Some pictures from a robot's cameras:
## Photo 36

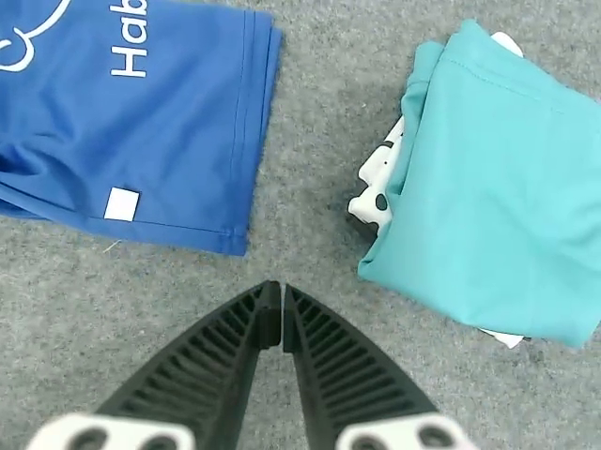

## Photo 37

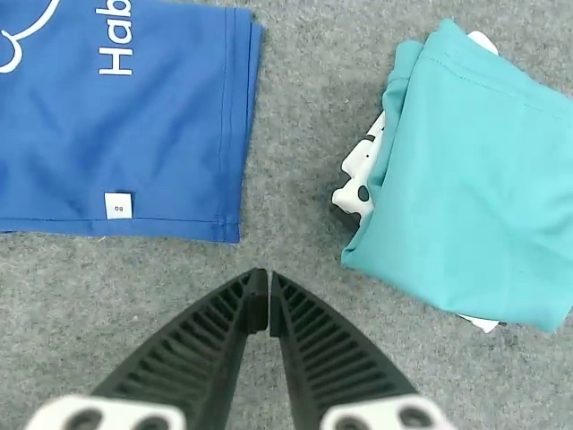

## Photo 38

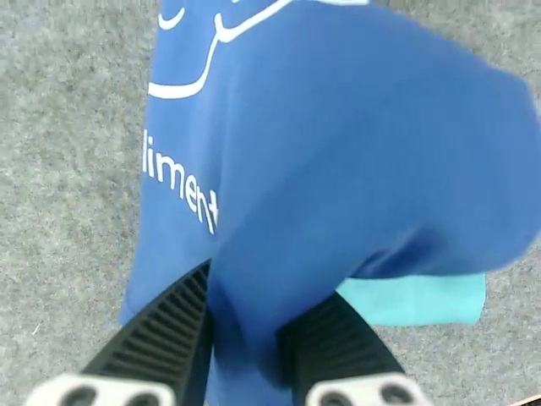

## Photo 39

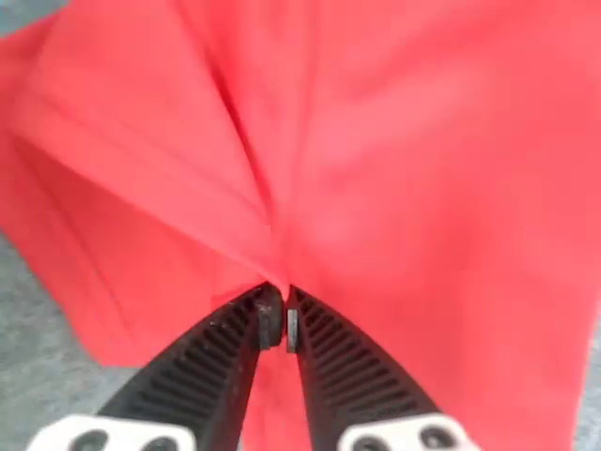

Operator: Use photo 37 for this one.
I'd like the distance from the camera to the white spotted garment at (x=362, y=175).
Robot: 0.254 m
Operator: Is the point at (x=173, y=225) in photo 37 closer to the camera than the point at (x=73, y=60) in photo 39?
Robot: no
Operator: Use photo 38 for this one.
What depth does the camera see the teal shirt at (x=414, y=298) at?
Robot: 0.231 m
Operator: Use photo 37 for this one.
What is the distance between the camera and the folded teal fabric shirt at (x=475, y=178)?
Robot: 0.252 m
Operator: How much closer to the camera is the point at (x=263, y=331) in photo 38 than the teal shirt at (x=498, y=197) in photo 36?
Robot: 0.146 m
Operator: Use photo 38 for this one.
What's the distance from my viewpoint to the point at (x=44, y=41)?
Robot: 0.243 m
